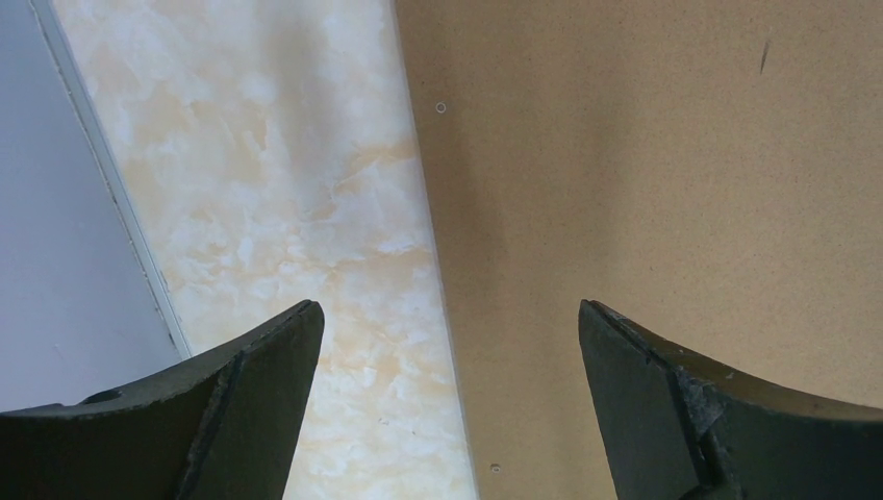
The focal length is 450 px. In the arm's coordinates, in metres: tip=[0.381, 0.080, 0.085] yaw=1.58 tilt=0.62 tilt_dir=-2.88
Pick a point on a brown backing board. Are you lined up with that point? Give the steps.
Brown backing board: at (654, 174)
Spot straight below the gripper: (473, 255)
Gap right in the image ≈ 0.075 m
Gap up in the image ≈ 0.039 m
Image right, in the arm's axes = (cos(yaw), sin(yaw)) = (cos(1.58), sin(1.58)) = (-0.009, 1.000)
Image up, in the arm's axes = (-sin(yaw), cos(yaw)) = (-1.000, -0.009)
Move = gap right × image right + gap up × image up = 0.075 × (-0.009, 1.000) + 0.039 × (-1.000, -0.009) = (-0.040, 0.075) m
Target = tip + move = (0.381, 0.080) + (-0.040, 0.075) = (0.341, 0.155) m
Distance to move = √((-0.040)² + 0.075²) = 0.085 m
Lined up (within 0.02 m)? 0.085 ≥ 0.02, so no
